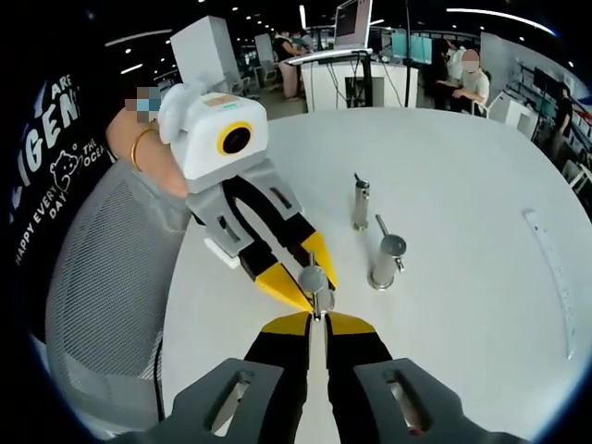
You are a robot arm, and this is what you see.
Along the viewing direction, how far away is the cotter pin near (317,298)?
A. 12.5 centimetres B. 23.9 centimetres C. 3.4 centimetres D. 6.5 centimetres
A. 12.5 centimetres
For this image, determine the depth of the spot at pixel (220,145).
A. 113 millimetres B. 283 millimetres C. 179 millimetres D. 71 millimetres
A. 113 millimetres
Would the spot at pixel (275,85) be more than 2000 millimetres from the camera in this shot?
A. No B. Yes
B. Yes
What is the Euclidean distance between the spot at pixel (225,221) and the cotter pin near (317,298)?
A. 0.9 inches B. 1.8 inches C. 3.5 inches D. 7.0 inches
C. 3.5 inches
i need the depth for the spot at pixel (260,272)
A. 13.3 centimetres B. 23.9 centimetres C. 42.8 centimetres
A. 13.3 centimetres
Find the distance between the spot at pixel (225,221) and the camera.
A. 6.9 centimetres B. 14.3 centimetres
B. 14.3 centimetres
